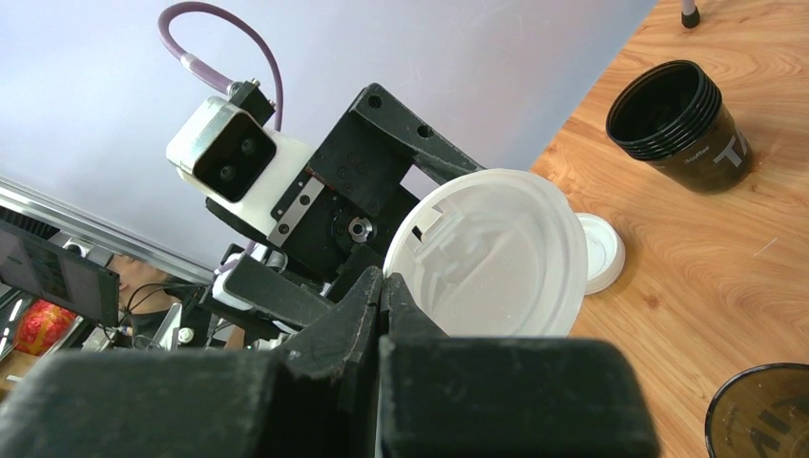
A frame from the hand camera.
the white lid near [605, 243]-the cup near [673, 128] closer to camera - The cup
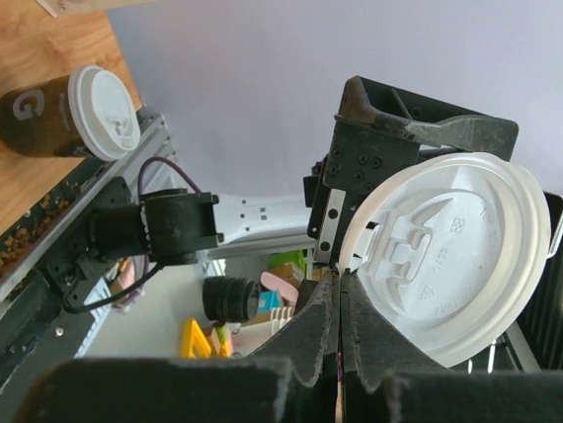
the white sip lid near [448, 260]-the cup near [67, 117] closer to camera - The white sip lid
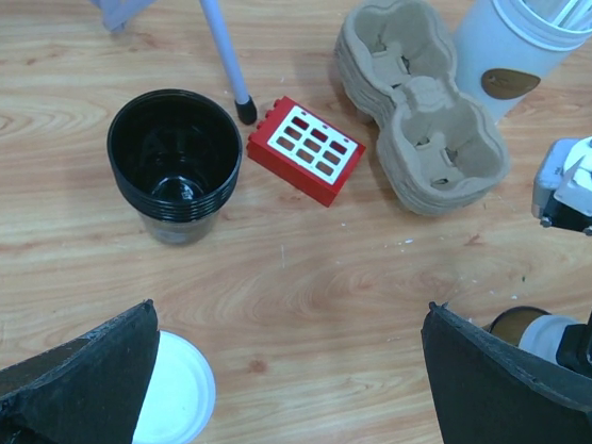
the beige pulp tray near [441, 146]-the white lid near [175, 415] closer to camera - The white lid
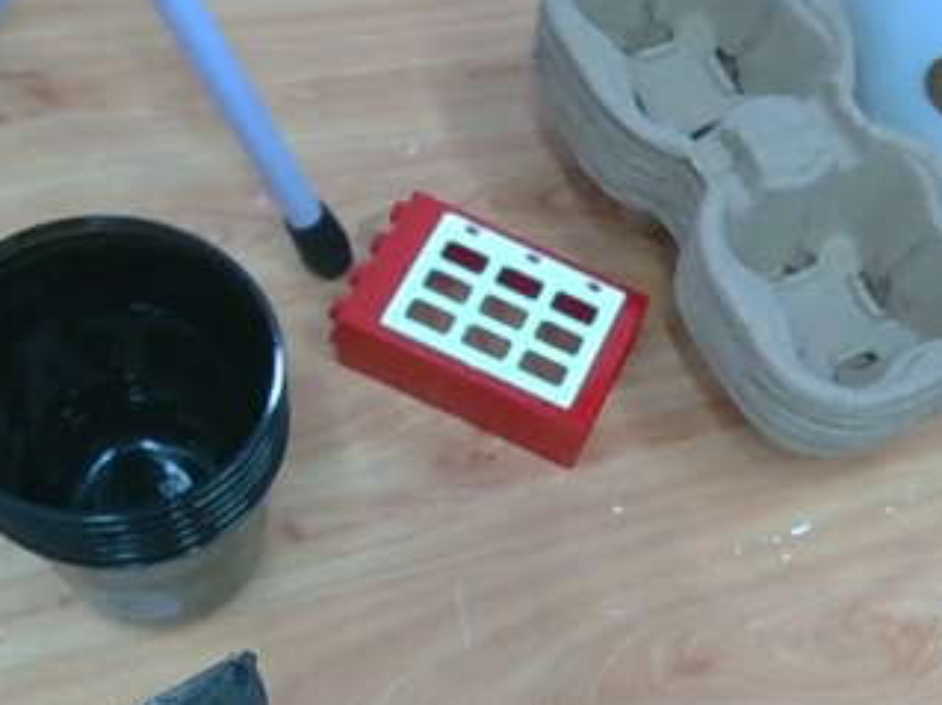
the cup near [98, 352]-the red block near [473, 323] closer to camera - The cup
